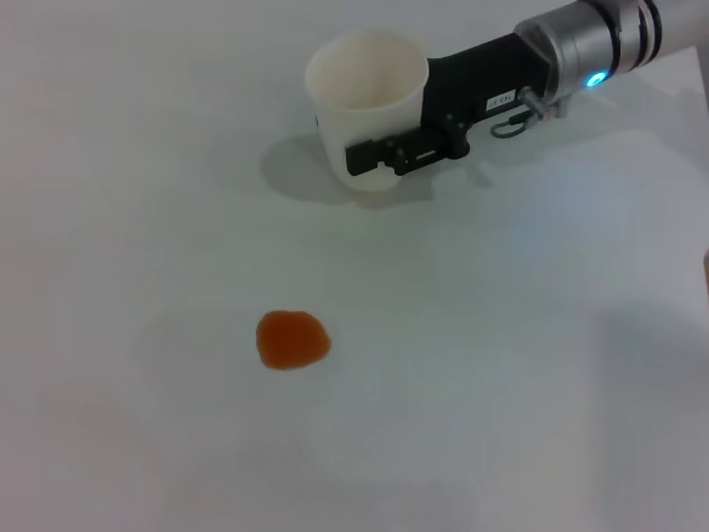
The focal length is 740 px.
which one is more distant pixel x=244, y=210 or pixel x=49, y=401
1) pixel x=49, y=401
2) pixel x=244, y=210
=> 2)
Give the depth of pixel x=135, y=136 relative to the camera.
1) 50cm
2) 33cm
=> 1)
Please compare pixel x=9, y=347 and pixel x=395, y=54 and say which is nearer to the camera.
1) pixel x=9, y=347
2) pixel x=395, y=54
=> 1)
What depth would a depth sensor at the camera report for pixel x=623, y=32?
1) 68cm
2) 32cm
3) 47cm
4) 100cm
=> 3)
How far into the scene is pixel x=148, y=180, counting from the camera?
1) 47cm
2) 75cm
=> 1)
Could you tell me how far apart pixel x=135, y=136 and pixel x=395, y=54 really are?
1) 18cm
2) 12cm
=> 1)
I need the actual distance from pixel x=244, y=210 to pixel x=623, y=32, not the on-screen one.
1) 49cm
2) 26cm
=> 2)
